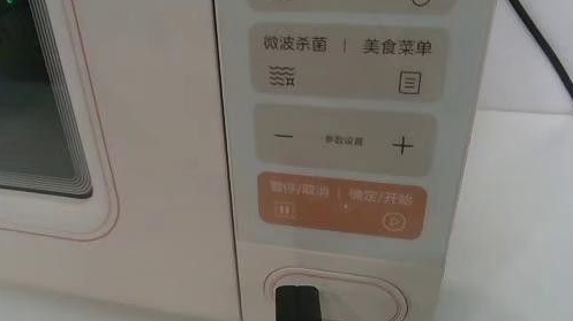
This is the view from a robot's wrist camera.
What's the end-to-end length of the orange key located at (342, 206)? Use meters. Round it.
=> 0.06 m.
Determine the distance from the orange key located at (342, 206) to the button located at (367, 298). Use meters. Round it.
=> 0.04 m.
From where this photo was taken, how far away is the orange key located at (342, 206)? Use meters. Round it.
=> 0.16 m.
